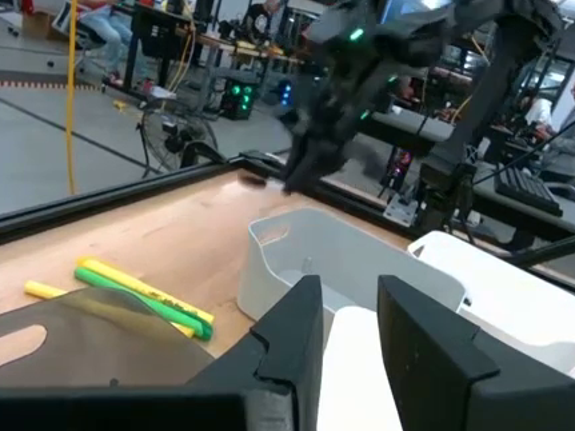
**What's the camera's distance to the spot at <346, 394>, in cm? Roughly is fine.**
27

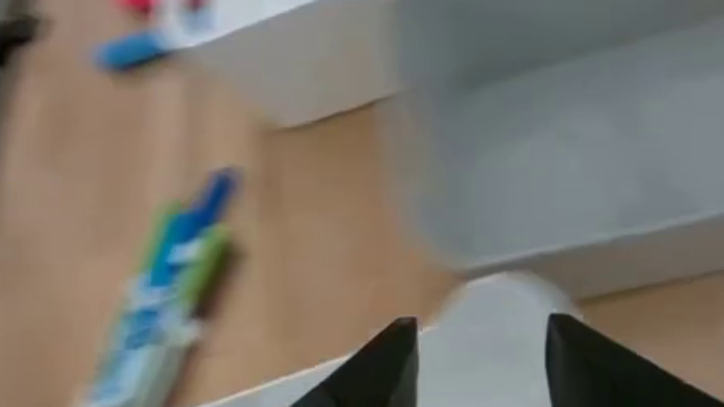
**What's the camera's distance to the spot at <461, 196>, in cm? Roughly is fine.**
27

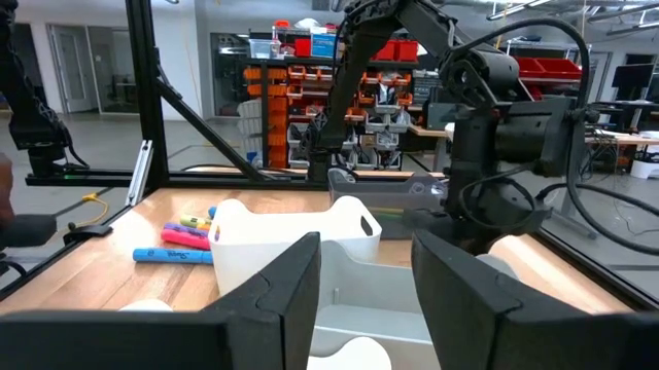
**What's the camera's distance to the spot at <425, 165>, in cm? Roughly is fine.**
335

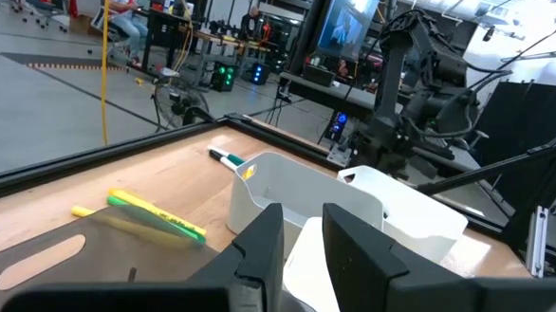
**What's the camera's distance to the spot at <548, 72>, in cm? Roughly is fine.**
334

